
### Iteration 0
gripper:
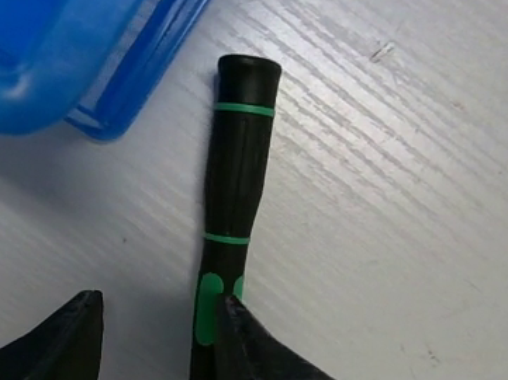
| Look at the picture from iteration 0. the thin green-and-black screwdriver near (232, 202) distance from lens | 153mm |

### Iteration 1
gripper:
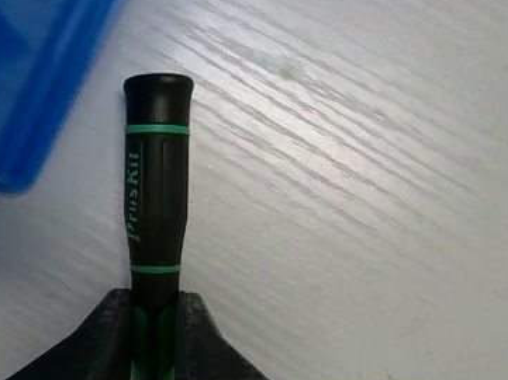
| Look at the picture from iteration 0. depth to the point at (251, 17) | 162mm |
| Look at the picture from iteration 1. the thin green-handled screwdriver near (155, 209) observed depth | 135mm |
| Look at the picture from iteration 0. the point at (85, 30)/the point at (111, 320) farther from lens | the point at (111, 320) |
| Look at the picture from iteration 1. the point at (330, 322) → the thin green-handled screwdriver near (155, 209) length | 58mm |
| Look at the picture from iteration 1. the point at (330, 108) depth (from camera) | 156mm |
